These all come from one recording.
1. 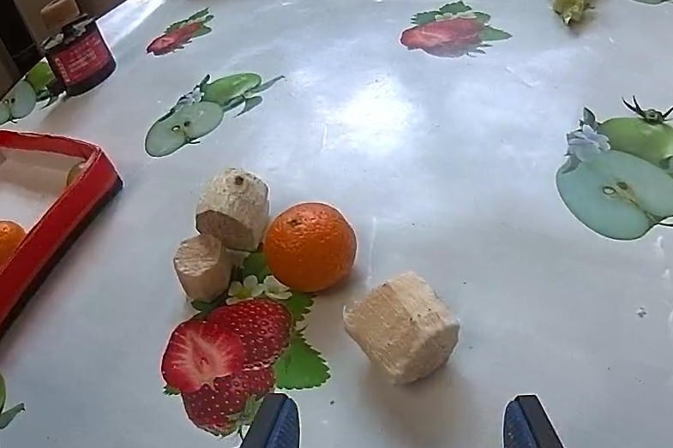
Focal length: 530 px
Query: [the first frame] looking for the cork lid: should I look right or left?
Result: Left.
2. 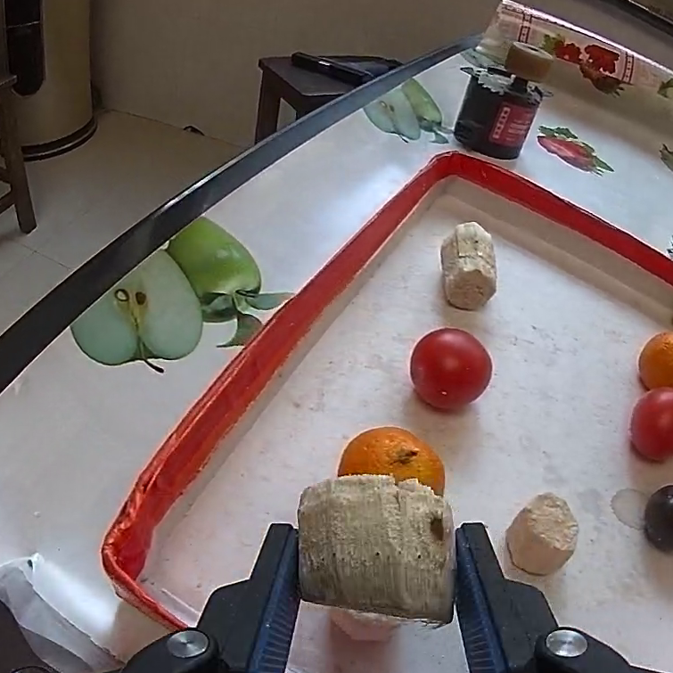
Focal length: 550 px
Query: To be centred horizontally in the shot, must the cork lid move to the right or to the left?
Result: Left.
